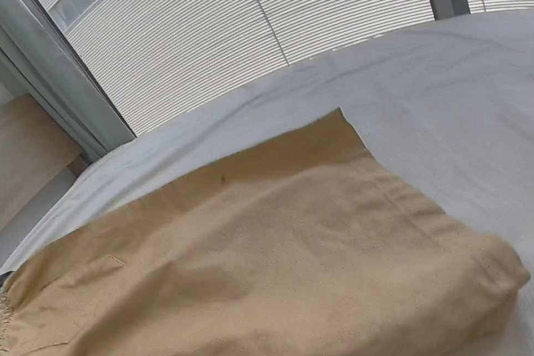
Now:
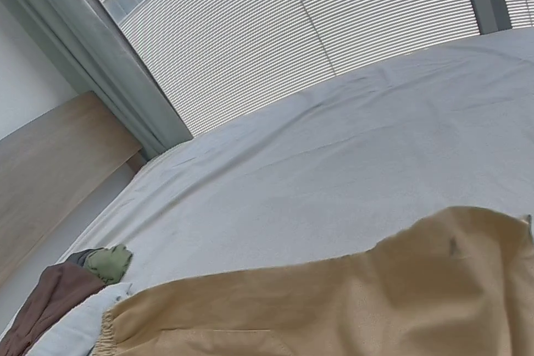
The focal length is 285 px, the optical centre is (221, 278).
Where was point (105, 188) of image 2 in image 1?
[43, 197]
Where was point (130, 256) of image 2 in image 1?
hidden
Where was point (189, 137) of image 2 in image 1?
[132, 138]
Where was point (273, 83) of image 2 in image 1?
[218, 78]
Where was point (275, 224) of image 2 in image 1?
hidden
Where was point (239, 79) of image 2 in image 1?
[181, 75]
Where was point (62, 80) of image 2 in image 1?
out of view
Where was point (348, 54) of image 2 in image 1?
[296, 45]
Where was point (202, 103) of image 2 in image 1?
[144, 102]
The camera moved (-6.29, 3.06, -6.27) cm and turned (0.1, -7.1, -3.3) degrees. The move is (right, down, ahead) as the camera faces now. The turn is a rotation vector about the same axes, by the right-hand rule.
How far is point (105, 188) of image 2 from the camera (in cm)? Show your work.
Match in image 1: (43, 197)
Lens distortion: too large to triangulate
Depth by eye ≈ 118.3 cm
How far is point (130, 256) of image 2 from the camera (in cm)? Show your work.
Match in image 1: hidden, so can't triangulate
Depth by eye ≈ 56.1 cm
